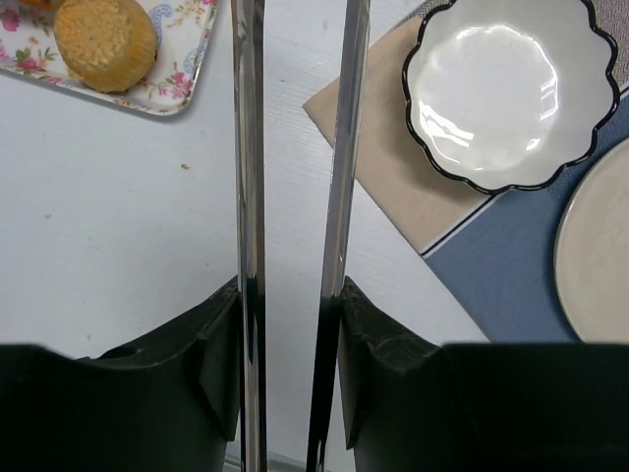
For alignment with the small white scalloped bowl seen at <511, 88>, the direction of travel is right.
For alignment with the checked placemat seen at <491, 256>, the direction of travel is right.
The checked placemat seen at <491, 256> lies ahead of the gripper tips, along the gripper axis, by 4.0in.
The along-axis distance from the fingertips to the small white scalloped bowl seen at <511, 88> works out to 7.3in.
